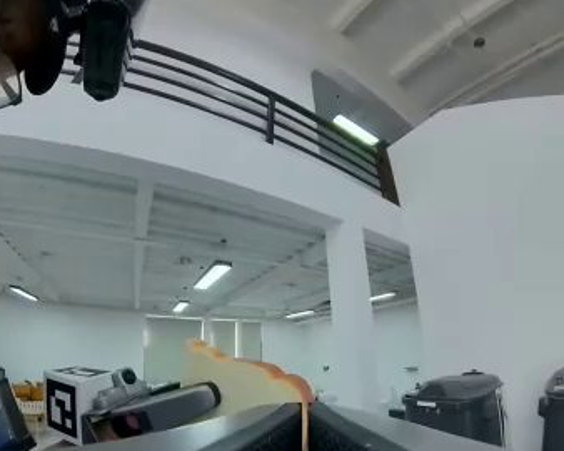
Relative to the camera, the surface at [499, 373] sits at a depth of 4.4 feet.
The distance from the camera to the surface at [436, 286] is 6.9 feet.
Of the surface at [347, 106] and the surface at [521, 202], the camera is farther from the surface at [347, 106].
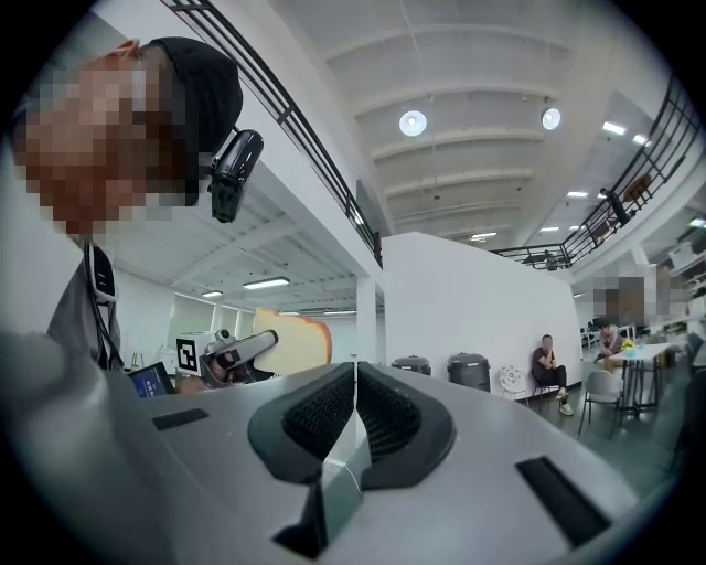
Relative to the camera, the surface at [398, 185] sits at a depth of 17.7 feet.
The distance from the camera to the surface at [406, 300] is 10.7 feet.
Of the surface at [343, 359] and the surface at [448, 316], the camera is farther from the surface at [343, 359].
